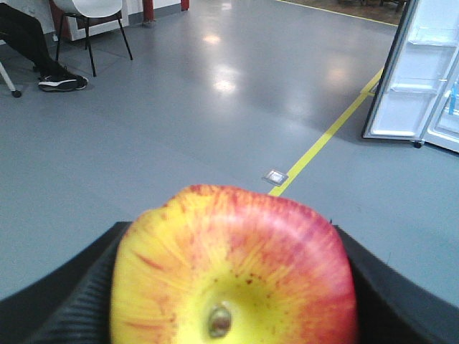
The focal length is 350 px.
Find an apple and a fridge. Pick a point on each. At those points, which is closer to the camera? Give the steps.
Apple: at (228, 264), depth ≈ 8.8 cm
Fridge: at (414, 105), depth ≈ 210.3 cm
Comparison: 8.8 < 210.3
Answer: apple
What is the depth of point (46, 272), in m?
1.38
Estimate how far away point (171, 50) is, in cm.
340.1
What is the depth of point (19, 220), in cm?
158.6
